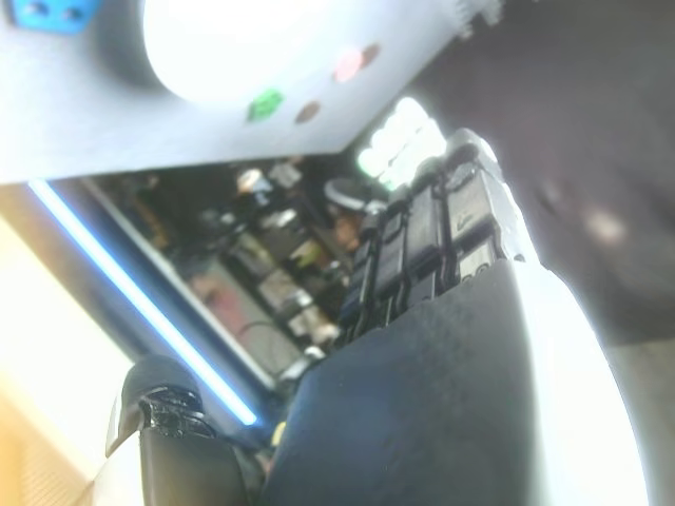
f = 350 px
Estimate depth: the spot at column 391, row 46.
0.567 metres.

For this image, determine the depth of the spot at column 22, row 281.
0.385 metres.

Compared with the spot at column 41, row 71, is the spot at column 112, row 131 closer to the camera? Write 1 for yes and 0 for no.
0

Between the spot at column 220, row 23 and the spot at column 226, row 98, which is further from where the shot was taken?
The spot at column 226, row 98.

